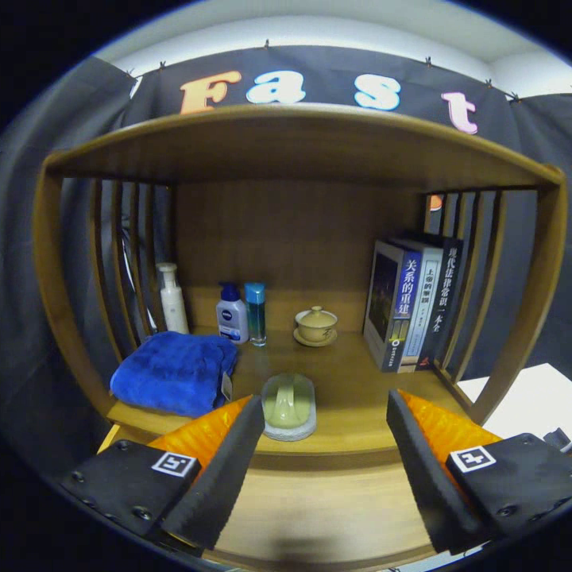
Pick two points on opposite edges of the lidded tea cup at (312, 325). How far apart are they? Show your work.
Actual span ≈ 8.2 cm
Endpoints: (295, 325), (336, 327)
Span in pixels = √((336 - 295)² + (327 - 325)²) = 41 px
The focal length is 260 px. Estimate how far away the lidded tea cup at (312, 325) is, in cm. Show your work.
Distance from the camera = focal length · actual span / span in pixels = 260 · 8.2 / 41 = 52.0 cm
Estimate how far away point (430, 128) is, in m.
0.148
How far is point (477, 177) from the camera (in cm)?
26.0
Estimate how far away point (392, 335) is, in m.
0.419
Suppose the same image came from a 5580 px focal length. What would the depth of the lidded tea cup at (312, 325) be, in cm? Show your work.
Distance from the camera = focal length · actual span / span in pixels = 5580 · 8.2 / 41 = 1116.0 cm
